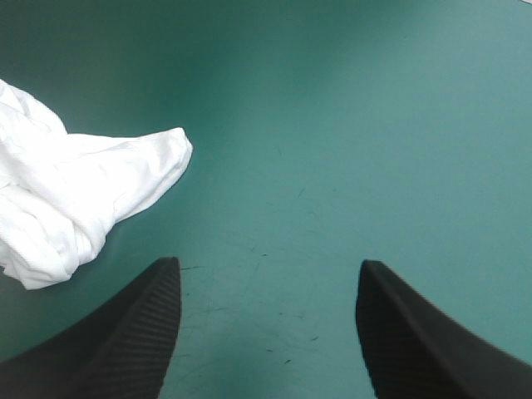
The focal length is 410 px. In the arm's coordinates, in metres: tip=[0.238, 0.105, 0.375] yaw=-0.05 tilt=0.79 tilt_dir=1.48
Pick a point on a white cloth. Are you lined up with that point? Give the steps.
White cloth: pixel (69, 186)
Going straight down, the gripper lands at: (252, 343)
Error right in the picture ≈ -0.194 m
Error up in the picture ≈ 0.148 m
Picture right, in the arm's axes = (cos(yaw), sin(yaw)) = (cos(-0.05), sin(-0.05)) = (0.999, -0.050)
Picture up, in the arm's axes = (-sin(yaw), cos(yaw)) = (0.050, 0.999)
Move = error right · picture right + error up · picture up = -0.194 · (0.999, -0.050) + 0.148 · (0.050, 0.999) = (-0.186, 0.158) m
New position = tip + move = (0.238, 0.105) + (-0.186, 0.158) = (0.052, 0.263) m
Distance to move = √((-0.186)² + 0.158²) = 0.244 m
Lined up (within 0.02 m)? 0.244 ≥ 0.02, so no
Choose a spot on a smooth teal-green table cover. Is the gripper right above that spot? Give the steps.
Smooth teal-green table cover: pixel (359, 130)
Going straight down, the gripper lands at: (252, 343)
Error right in the picture ≈ 0.120 m
Error up in the picture ≈ 0.236 m
Picture right, in the arm's axes = (cos(yaw), sin(yaw)) = (cos(-0.05), sin(-0.05)) = (0.999, -0.050)
Picture up, in the arm's axes = (-sin(yaw), cos(yaw)) = (0.050, 0.999)
Move = error right · picture right + error up · picture up = 0.120 · (0.999, -0.050) + 0.236 · (0.050, 0.999) = (0.132, 0.230) m
New position = tip + move = (0.238, 0.105) + (0.132, 0.230) = (0.370, 0.335) m
Distance to move = √(0.132² + 0.230²) = 0.265 m
Lined up (within 0.02 m)? 0.265 ≥ 0.02, so no
